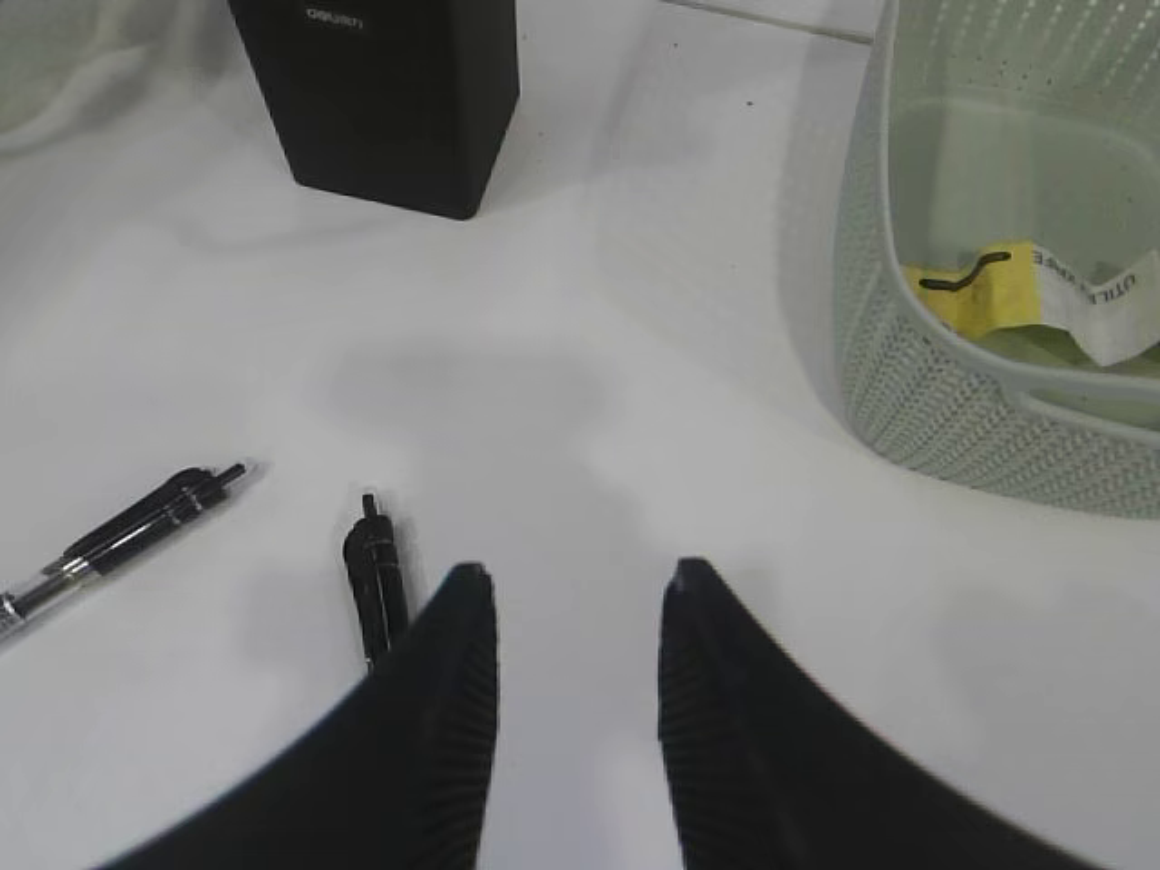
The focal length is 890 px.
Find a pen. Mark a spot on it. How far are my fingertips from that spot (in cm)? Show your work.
Where the fingertips would meet: pixel (574, 587), depth ~ 12.1 cm
Pen: pixel (191, 490), depth ~ 28.2 cm
Ahead = object depth - fingertip depth = 28.2 - 12.1 = 16.1 cm
Right of the fingertips ~ -12.2 cm
Down from the fingertips ~ 0.3 cm
Distance = sqrt(ahead**2 + right**2 + down**2) = sqrt(16.1**2 + (-12.2)**2 + 0.3**2) = 20.2 cm
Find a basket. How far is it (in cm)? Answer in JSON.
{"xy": [1008, 122], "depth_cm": 36.8}
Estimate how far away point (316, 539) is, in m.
0.285
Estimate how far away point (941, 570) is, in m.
0.283
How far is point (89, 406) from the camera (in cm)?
30.5
